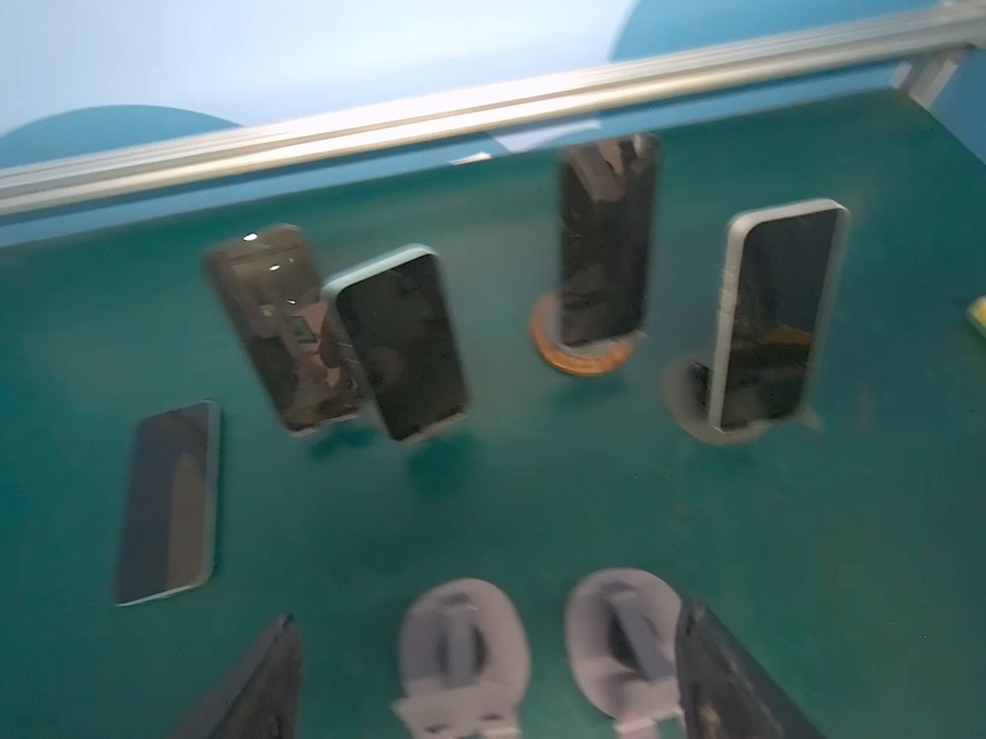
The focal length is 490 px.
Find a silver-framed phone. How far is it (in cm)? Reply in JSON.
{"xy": [744, 223], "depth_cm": 28.2}
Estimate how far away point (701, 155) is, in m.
0.567
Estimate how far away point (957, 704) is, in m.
0.293
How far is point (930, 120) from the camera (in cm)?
57.7
